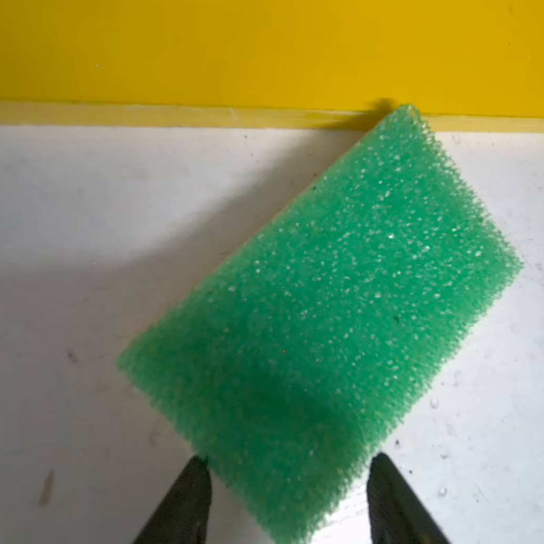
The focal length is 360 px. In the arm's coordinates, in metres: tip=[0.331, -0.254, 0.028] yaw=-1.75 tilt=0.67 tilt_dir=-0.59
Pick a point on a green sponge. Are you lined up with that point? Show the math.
Green sponge: at (285, 368)
Going straight down, the gripper lands at: (285, 472)
Offset right in the image: about -0.001 m
Offset up in the image: about 0.025 m
Image right, in the arm's axes = (cos(yaw), sin(yaw)) = (cos(-1.75), sin(-1.75)) = (-0.178, -0.984)
Image up, in the arm's axes = (-sin(yaw), cos(yaw)) = (0.984, -0.178)
Move = offset right * image right + offset up * image up = -0.001 * (-0.178, -0.984) + 0.025 * (0.984, -0.178) = (0.025, -0.003) m
New position = tip + move = (0.331, -0.254) + (0.025, -0.003) = (0.356, -0.257) m
Distance to move = sqrt(0.025^2 + (-0.003)^2) = 0.025 m
Lined up (within 0.02 m)? 0.025 >= 0.02, so no
